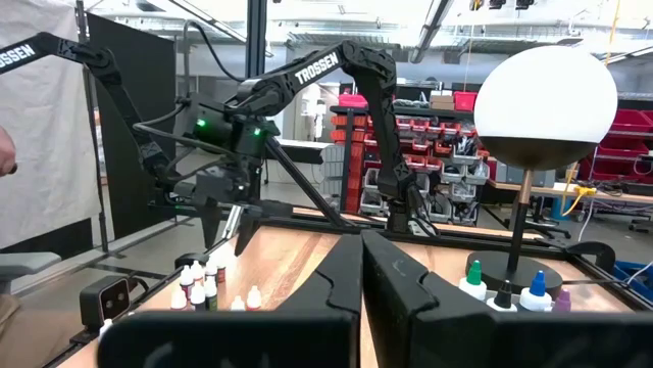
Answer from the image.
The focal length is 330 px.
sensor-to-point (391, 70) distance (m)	0.6
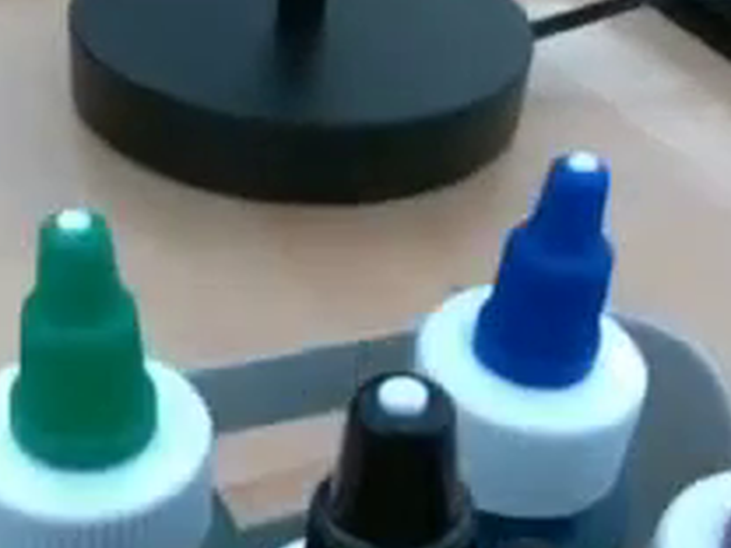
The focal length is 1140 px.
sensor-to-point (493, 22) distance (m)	0.4
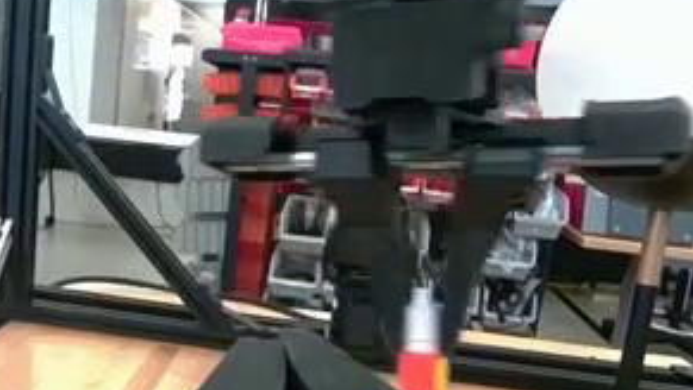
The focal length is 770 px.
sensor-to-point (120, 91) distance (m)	5.0
